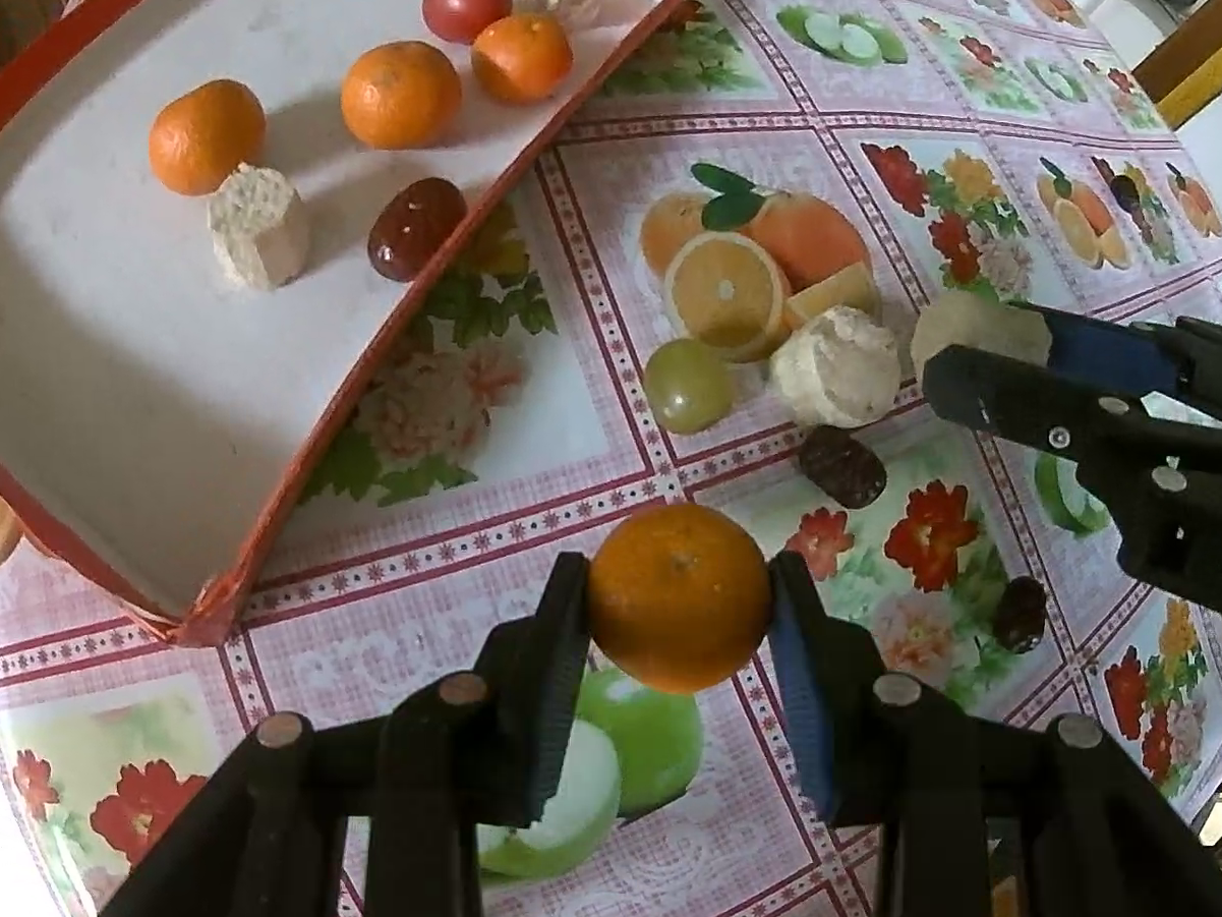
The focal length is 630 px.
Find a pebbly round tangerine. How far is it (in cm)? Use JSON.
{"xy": [681, 597], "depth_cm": 10.2}
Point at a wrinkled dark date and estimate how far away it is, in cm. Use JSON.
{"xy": [840, 464], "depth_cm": 17.1}
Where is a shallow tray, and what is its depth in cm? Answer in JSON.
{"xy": [299, 411], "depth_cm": 13.2}
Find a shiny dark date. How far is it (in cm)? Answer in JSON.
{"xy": [415, 225], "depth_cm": 14.2}
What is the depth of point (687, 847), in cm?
13.1
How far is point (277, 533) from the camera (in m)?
0.116
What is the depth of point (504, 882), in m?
0.114
